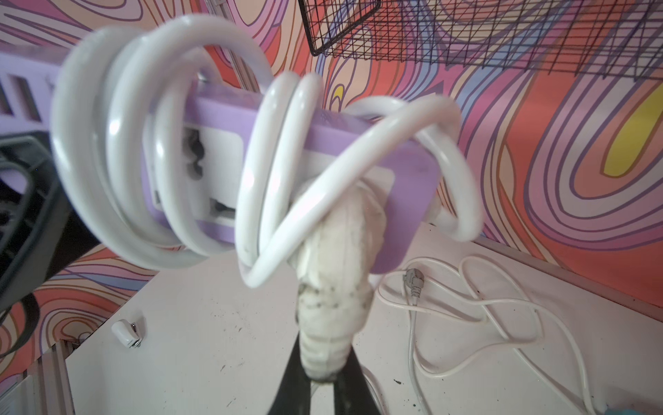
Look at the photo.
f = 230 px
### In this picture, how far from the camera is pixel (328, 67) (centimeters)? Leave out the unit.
49.9

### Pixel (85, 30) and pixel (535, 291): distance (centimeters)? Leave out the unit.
90.6

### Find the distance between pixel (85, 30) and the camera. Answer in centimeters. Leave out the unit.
41.7

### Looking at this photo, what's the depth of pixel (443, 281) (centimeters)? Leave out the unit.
44.3

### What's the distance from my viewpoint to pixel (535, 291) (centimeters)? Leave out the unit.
40.2

